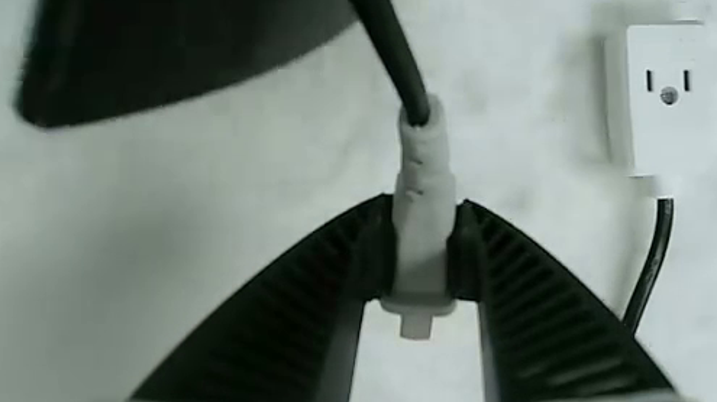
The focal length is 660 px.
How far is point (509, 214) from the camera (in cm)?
21.9
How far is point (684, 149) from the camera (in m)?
0.204
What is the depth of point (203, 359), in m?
0.088
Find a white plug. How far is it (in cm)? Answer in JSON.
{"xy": [414, 171], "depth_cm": 12.0}
